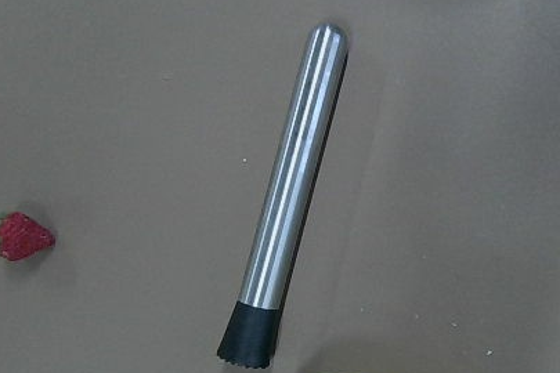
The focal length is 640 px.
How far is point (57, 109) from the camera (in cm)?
44.1
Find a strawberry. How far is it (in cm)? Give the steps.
Position in the image: (18, 236)
Edge pixels: (23, 214), (23, 257)
Apparent size = 257 - 214 = 43 px
Real size ≈ 2.8 cm
Distance from the camera = focal length · real size / apparent size = 640 · 2.8 / 43 = 41.7 cm
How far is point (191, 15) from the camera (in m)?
0.418
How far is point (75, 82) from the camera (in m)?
0.438
